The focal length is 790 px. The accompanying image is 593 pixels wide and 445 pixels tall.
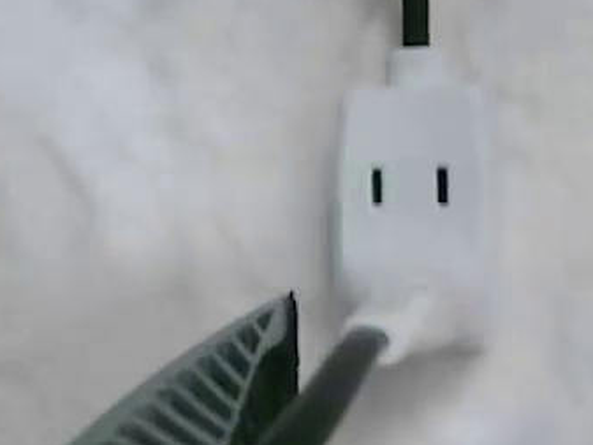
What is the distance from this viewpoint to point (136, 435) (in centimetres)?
9.8

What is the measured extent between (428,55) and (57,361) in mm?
106

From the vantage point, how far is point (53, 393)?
0.185 metres

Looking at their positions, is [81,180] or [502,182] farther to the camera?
[81,180]

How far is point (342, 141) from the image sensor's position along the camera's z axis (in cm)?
15.5

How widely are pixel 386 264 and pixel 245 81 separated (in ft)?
0.168

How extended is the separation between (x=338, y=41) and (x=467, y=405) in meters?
0.079

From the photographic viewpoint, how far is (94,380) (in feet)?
0.598

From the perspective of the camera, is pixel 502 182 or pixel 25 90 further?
pixel 25 90

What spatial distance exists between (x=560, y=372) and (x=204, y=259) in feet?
0.253

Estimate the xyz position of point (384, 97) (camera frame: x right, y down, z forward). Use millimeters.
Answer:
(17, -24, 153)

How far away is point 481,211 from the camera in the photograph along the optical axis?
147 mm

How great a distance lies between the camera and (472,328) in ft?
0.503

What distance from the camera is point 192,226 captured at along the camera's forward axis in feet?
0.573

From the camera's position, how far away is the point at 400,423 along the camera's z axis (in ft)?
0.542

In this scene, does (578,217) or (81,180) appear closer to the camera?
(578,217)

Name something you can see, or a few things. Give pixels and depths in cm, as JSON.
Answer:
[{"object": "white two-slot socket", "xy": [414, 194], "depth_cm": 15.0}]

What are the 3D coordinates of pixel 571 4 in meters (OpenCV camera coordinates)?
(0.054, -0.043, 0.152)
